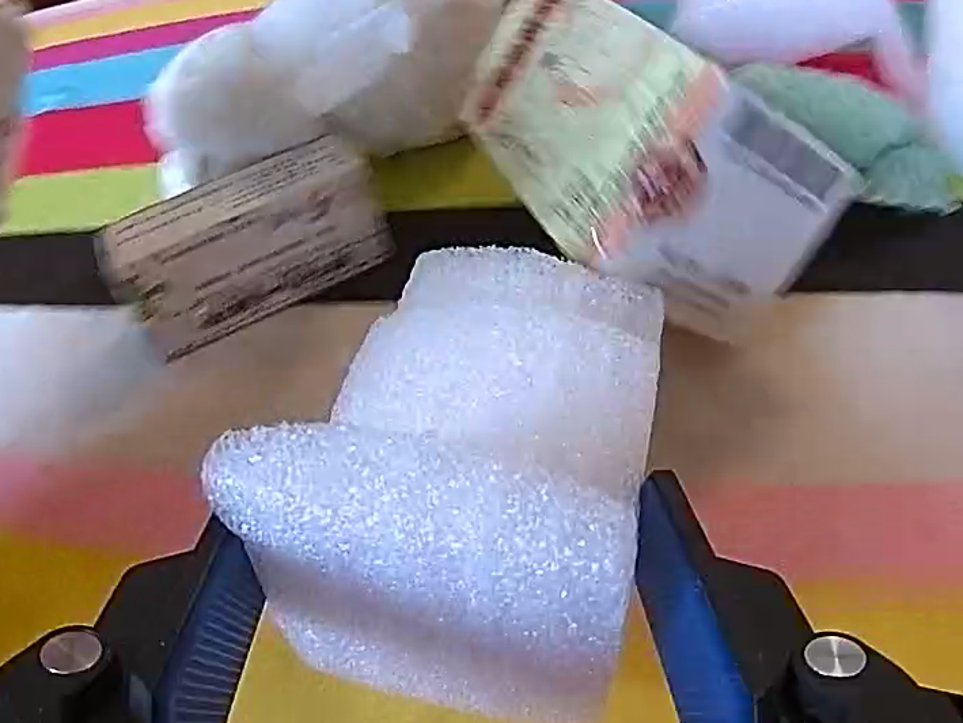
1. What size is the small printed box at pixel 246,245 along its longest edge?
Roughly 0.071 m.
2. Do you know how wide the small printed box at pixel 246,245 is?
Roughly 0.039 m.
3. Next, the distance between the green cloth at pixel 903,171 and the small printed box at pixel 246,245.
Roughly 0.185 m.
